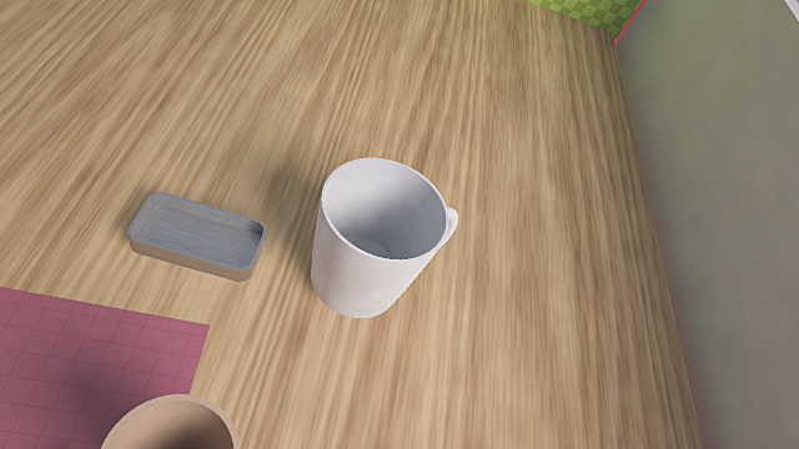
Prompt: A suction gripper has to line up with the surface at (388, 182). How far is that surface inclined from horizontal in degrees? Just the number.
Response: 86

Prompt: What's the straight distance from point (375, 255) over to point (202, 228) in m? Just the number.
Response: 0.149

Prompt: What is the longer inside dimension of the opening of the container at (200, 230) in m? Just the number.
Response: 0.094

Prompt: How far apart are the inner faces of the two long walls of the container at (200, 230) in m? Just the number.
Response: 0.048

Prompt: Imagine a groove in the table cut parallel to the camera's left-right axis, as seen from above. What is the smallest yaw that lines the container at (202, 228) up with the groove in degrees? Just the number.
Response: 8

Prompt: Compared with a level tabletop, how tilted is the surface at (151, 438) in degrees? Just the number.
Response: 84

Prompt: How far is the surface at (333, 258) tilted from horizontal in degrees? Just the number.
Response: 86

